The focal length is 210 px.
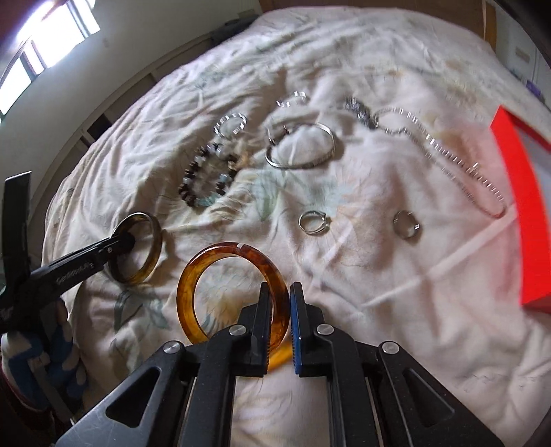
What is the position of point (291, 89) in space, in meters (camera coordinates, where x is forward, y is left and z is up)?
(0.245, -0.015, 0.200)

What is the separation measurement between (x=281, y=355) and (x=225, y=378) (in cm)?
6.4

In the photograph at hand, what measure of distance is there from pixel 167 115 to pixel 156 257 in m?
0.260

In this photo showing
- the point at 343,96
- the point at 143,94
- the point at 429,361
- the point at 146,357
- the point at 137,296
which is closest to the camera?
the point at 429,361

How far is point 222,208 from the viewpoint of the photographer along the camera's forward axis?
0.575 feet

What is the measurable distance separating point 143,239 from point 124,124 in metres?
0.458

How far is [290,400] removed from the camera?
90 mm

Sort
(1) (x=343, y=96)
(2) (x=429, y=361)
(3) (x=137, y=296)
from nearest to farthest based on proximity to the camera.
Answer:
(2) (x=429, y=361) < (3) (x=137, y=296) < (1) (x=343, y=96)

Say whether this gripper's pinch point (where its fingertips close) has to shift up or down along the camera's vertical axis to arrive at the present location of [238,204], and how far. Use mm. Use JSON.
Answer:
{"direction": "up", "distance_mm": 61}

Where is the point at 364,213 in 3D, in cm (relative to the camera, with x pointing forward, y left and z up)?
(13.8, -5.7, 1.4)

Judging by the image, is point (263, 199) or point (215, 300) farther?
point (263, 199)

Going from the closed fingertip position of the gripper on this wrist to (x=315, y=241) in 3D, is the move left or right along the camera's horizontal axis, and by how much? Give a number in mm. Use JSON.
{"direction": "right", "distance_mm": 23}

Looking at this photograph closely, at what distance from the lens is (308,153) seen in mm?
182

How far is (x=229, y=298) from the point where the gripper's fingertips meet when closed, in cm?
3.9

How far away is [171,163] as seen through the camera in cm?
20.2

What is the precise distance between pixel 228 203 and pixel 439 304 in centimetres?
17.8

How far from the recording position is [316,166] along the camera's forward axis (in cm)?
17.4

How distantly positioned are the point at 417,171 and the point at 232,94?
251mm

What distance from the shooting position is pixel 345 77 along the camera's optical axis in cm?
23.4

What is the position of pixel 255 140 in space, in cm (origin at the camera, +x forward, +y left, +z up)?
(21.1, 2.8, 10.1)

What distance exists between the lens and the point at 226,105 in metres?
0.236

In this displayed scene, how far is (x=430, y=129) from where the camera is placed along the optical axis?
156 mm

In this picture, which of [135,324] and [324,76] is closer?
[135,324]

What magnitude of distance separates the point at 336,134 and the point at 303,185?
0.235 feet

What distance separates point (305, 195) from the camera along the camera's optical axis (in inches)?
6.41

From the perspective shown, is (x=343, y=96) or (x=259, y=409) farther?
(x=343, y=96)

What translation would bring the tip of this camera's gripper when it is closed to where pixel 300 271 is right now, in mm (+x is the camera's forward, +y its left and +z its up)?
(6, -12, 12)
